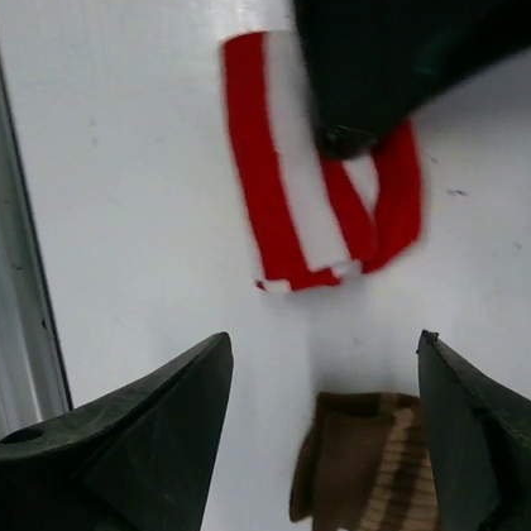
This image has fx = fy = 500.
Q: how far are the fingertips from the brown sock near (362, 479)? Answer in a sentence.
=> The gap is 10.0 cm.
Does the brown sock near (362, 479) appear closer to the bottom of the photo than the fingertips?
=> Yes.
